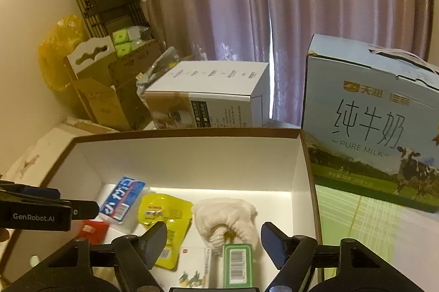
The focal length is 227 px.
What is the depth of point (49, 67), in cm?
97.1
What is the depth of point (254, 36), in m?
1.10
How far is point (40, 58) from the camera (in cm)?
93.2
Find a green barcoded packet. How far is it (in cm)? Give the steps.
Position in the image: (238, 262)
Opposite edges: (223, 266), (253, 265)
Span in pixels = √((253 − 223)² + (266 − 265)²) = 30 px
Actual span ≈ 3.0 cm
Distance from the camera = focal length × actual span / span in pixels = 227 × 3.0 / 30 = 22.7 cm
